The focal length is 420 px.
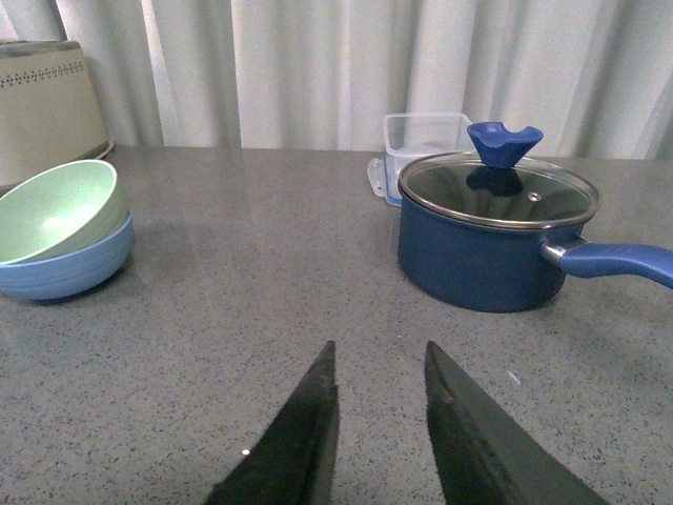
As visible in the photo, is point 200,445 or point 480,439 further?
point 200,445

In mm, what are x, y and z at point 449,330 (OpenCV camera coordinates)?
(91, 59, 340)

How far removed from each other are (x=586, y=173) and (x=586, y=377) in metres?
0.492

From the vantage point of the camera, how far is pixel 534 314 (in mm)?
359

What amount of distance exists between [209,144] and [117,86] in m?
0.181

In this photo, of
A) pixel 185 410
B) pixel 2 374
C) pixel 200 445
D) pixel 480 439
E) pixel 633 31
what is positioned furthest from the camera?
pixel 633 31

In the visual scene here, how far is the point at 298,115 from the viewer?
77.7 centimetres

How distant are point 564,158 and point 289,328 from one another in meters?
0.645

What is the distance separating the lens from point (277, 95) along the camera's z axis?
73.7 centimetres

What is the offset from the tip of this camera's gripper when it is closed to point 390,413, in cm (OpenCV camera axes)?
(2.7, 7.8, 16.8)

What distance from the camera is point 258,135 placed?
782 mm

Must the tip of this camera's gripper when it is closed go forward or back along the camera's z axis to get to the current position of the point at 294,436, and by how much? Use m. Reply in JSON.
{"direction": "back", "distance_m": 0.032}

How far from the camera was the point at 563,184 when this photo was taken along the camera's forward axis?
36.7 cm

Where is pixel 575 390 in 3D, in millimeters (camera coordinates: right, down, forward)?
(165, 92, 286)

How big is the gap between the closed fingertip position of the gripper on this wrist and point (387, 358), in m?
0.221

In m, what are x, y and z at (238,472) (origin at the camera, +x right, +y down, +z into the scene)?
(-0.015, 0.032, 0.061)

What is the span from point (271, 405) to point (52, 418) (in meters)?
0.141

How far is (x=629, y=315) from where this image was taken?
35.9 cm

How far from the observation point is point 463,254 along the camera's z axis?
1.104 feet

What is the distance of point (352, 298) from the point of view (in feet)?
1.239

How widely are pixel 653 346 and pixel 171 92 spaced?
2.519ft

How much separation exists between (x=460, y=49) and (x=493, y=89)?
0.103 m

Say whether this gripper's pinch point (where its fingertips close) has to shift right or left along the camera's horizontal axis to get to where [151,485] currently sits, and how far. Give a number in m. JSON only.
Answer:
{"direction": "left", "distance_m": 0.110}

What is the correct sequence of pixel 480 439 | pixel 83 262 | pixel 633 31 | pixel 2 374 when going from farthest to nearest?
pixel 633 31
pixel 83 262
pixel 2 374
pixel 480 439

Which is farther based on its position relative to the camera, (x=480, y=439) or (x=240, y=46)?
(x=240, y=46)

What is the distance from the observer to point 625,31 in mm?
678
